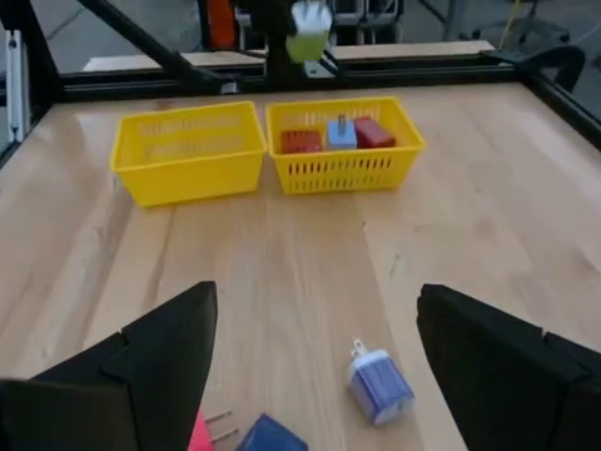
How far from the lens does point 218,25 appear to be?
7.458 ft

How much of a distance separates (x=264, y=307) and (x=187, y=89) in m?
0.404

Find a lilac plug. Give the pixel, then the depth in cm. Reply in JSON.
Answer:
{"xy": [380, 382], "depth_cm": 24.8}

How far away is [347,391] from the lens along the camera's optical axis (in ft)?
0.898

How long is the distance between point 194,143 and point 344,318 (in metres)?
0.282

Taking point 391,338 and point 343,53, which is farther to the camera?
point 343,53

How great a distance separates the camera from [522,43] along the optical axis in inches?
110.93

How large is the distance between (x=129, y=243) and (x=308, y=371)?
0.208m

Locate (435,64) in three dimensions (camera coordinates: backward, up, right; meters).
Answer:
(-0.645, 0.251, 0.209)

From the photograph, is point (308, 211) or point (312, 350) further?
point (308, 211)

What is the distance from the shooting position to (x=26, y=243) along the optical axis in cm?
37.2

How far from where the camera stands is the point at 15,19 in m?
0.508

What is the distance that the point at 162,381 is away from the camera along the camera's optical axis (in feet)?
0.226

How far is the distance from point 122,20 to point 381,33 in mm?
1819

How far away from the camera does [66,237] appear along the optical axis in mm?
380

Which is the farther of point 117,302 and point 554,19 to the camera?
point 554,19

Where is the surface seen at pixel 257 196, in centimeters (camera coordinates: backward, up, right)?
(-42.8, 3.1, -4.6)

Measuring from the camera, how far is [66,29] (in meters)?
3.032
